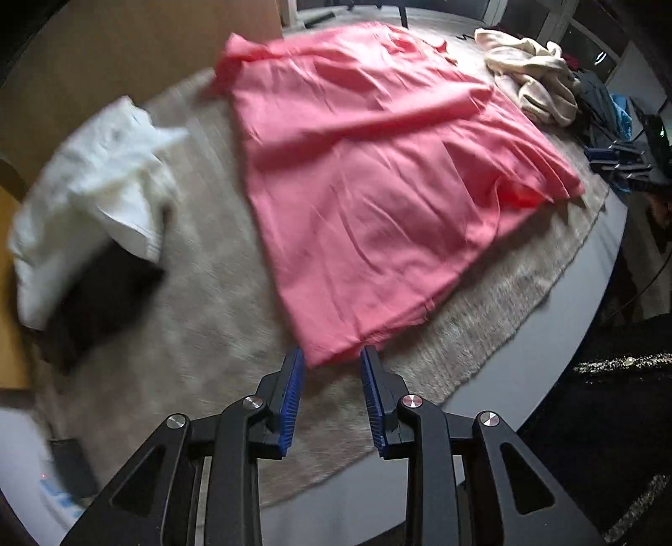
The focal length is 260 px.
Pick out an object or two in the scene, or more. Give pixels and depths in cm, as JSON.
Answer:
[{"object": "pink garment", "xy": [378, 189], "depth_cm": 18.9}, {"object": "beige rug", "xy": [210, 295], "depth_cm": 18.2}]

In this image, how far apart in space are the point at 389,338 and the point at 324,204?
0.358ft

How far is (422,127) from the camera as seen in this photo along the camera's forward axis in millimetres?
213

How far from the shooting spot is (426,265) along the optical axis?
18.1 cm

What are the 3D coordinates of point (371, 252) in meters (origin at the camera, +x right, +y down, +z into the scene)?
(0.028, -0.022, 0.179)

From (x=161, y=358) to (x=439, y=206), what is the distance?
0.826ft

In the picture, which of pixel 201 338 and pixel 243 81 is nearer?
pixel 201 338

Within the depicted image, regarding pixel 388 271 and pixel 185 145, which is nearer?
pixel 388 271

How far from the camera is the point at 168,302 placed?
0.177 metres

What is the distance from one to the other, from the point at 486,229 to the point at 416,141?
102mm

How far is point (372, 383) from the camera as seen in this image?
9.2 centimetres

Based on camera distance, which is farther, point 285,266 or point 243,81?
point 243,81

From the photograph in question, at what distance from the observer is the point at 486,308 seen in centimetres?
18.6

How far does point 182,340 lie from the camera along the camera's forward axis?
17.1cm

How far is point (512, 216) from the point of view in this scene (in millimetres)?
198

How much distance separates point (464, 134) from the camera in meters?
0.207

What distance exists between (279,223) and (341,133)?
10.4 centimetres

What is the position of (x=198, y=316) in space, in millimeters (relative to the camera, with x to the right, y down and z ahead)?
(-100, 24, 177)
